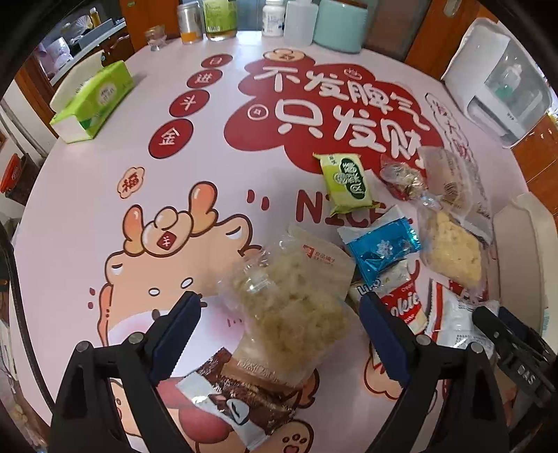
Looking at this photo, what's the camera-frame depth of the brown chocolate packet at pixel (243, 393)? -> About 124mm.
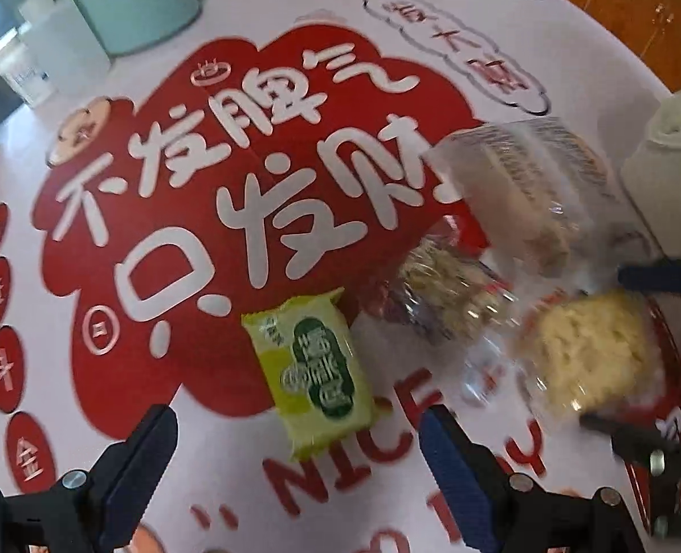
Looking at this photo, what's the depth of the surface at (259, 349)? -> About 144mm.
